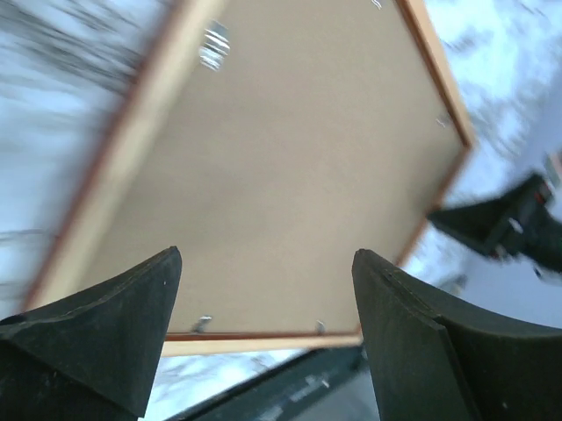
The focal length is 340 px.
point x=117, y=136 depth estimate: 7.2 inches
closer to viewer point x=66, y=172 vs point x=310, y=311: point x=66, y=172
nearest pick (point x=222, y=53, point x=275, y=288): point x=222, y=53
